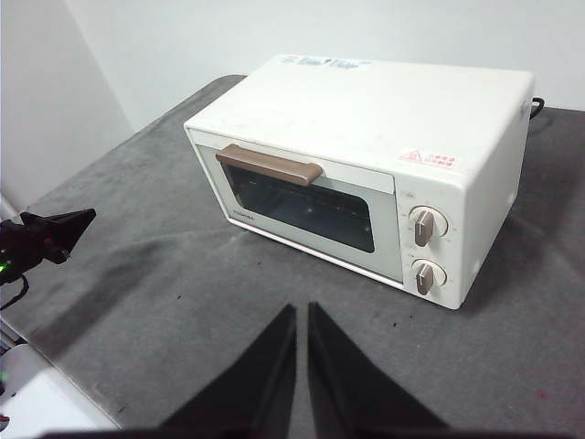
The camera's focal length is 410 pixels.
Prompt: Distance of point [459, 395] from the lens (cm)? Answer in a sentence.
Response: The z-distance from the camera to point [459, 395] is 41.8 centimetres.

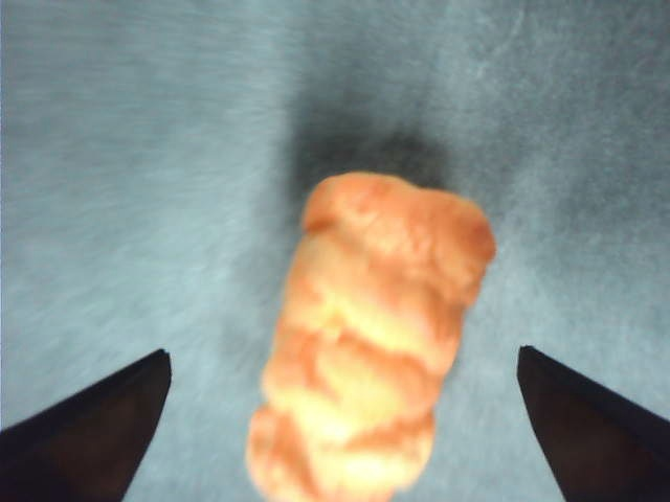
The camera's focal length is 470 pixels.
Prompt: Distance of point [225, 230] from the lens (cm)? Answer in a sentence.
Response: The z-distance from the camera to point [225, 230] is 17.5 centimetres.

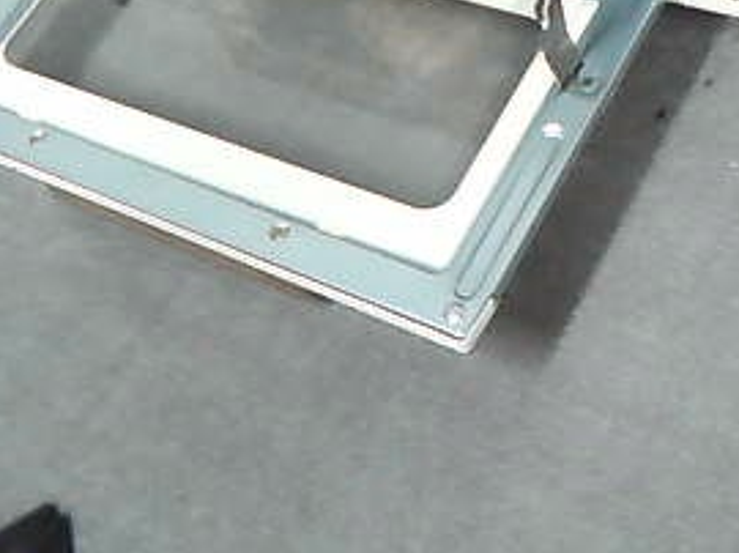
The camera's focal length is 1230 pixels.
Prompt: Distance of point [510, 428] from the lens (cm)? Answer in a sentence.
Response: The z-distance from the camera to point [510, 428] is 42.2 centimetres.

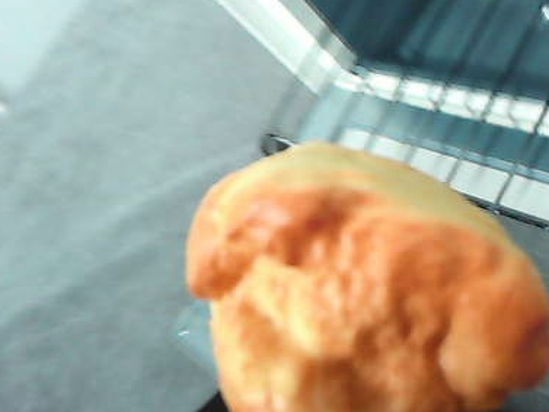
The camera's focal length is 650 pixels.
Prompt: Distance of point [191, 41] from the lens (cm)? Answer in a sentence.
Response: The z-distance from the camera to point [191, 41] is 59.0 centimetres.

